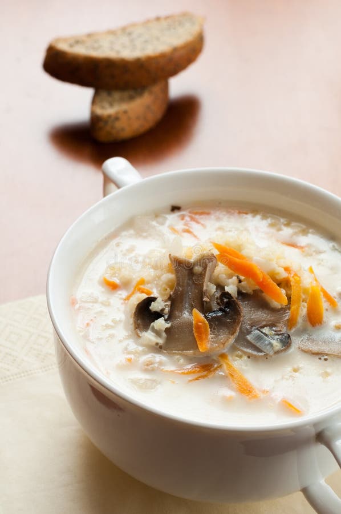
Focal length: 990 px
(1) How wide does the mushroom slice at (185, 305) measure, in inches?
Solution: 1.5
(2) longest dimension the shredded carrot at (250, 272)
(Unit: inches)
Solution: 1.3
(3) Looking at this photo, what's the depth of the bread slice at (128, 53), in inches?
Solution: 21.8
(4) The length of the bread slice at (128, 53) is what, in inches?
Solution: 3.6
